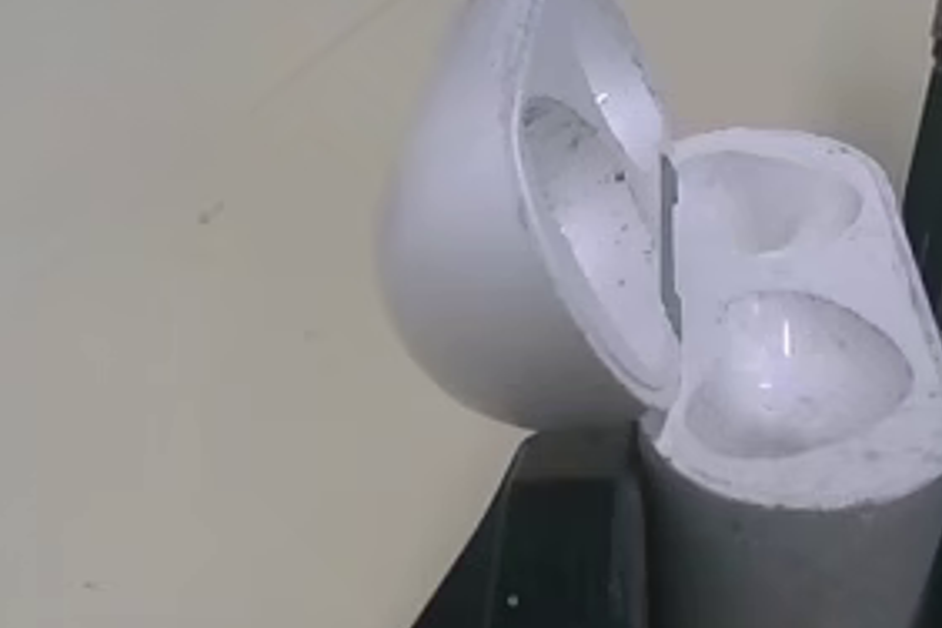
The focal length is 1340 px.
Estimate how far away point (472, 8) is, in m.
0.090
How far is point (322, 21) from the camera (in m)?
0.443
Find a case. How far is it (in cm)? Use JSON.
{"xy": [763, 432], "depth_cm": 8.1}
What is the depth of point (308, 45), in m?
0.426
